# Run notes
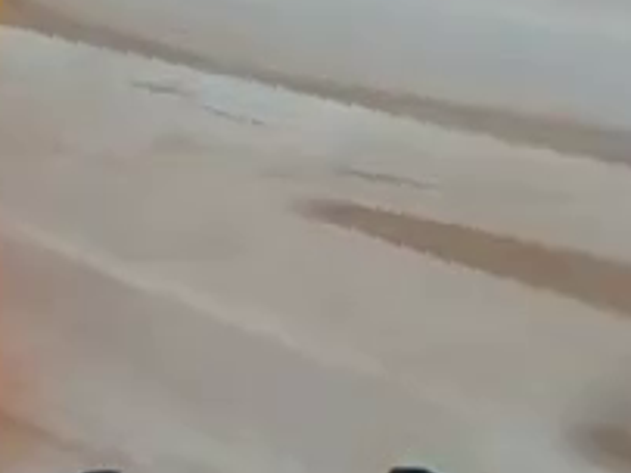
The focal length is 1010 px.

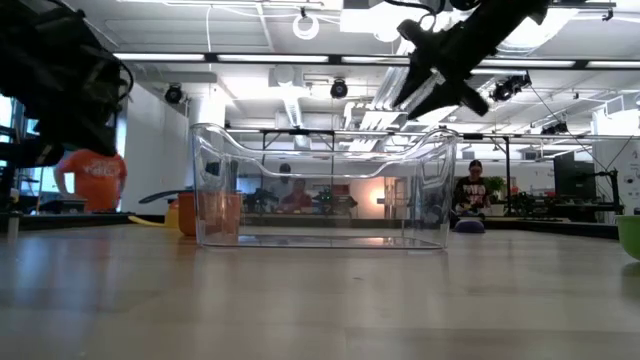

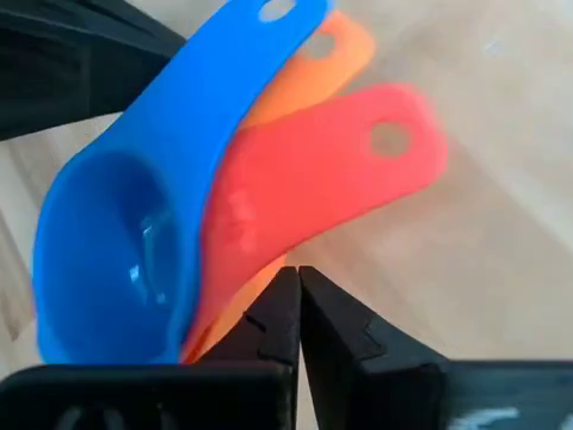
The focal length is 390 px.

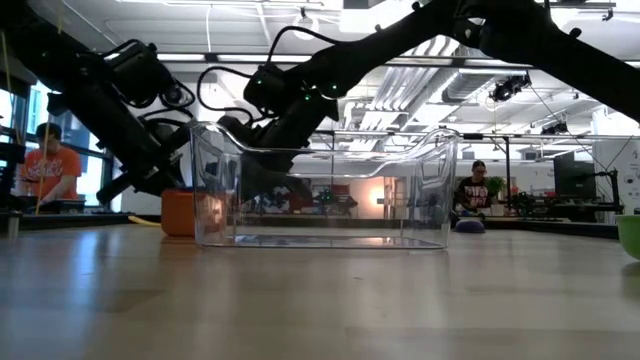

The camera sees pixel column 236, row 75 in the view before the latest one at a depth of 0.10 meters.
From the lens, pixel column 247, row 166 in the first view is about 0.37 meters away.
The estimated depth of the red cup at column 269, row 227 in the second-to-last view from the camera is 0.10 meters.
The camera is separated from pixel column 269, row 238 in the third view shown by 0.10 meters.
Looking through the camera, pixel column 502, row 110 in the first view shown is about 0.34 meters away.
